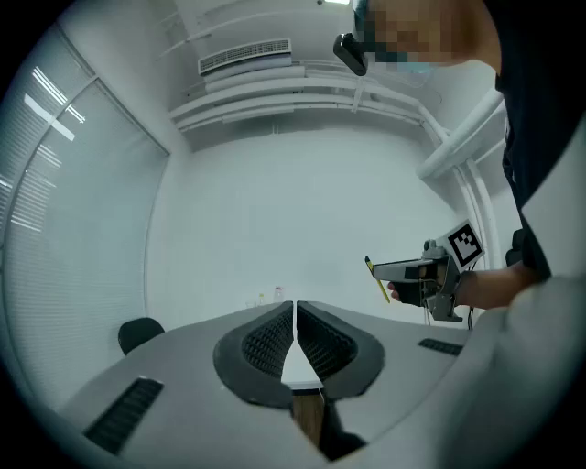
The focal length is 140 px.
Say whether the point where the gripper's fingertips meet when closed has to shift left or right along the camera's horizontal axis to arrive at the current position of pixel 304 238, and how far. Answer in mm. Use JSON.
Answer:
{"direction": "right", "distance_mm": 76}

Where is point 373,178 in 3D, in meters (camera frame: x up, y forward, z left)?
(0.557, 1.211, -0.788)

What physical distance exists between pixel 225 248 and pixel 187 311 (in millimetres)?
719

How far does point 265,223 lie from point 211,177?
84.8cm

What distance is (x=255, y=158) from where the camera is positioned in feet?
4.312

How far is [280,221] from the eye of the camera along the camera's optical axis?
1.137m

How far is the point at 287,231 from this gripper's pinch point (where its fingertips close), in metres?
1.009

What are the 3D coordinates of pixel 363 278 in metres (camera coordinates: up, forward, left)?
(-0.349, 0.999, -0.547)

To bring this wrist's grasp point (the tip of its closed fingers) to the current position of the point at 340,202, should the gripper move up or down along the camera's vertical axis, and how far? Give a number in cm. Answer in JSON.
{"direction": "up", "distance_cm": 32.6}

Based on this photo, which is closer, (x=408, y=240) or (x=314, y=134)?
(x=408, y=240)

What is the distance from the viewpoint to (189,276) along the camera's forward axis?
1.050 meters

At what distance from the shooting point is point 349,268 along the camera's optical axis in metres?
1.023

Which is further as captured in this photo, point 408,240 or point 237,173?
point 237,173

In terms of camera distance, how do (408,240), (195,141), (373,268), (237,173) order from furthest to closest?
(195,141) → (237,173) → (408,240) → (373,268)

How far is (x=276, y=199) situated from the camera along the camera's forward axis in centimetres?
118.8

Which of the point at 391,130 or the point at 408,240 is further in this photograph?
the point at 391,130

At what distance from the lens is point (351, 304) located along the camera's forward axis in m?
0.955

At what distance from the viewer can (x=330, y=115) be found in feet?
4.792

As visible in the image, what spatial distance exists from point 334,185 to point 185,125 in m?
1.811

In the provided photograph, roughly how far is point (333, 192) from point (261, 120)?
4.579 feet

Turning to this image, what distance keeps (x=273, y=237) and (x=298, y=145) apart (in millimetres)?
1038

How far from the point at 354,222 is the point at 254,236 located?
854 mm

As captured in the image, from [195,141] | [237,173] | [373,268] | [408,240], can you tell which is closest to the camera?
[373,268]

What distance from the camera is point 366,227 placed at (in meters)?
1.095

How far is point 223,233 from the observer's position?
1.135 m

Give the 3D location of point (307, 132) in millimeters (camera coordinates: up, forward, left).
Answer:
(1180, 1386, -154)

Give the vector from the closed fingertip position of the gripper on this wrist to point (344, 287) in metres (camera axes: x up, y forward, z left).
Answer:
(-0.357, 0.880, -0.384)
